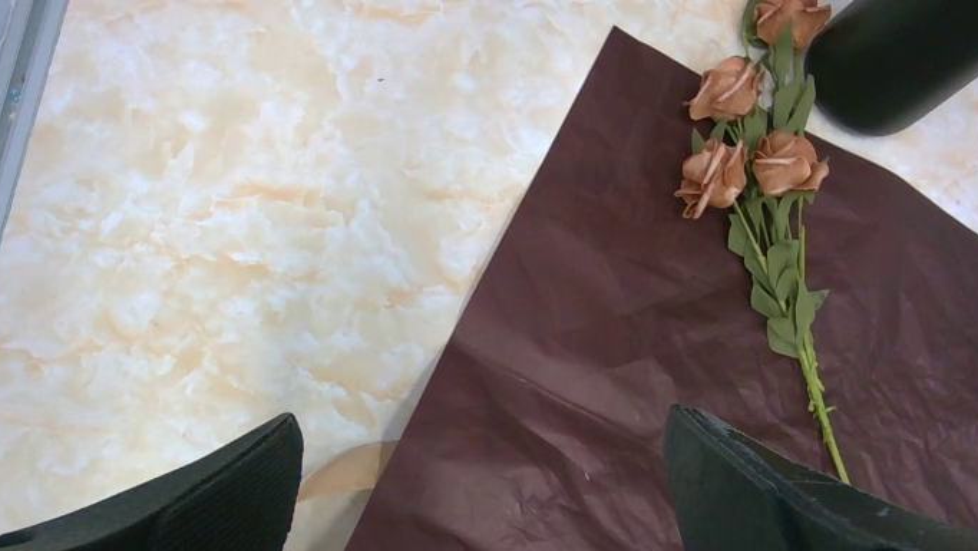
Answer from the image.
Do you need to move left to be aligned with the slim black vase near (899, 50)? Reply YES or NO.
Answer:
NO
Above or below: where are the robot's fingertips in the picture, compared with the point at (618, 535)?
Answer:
above
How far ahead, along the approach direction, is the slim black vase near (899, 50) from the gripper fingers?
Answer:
12.4 inches
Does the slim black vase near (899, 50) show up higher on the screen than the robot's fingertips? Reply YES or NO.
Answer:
YES
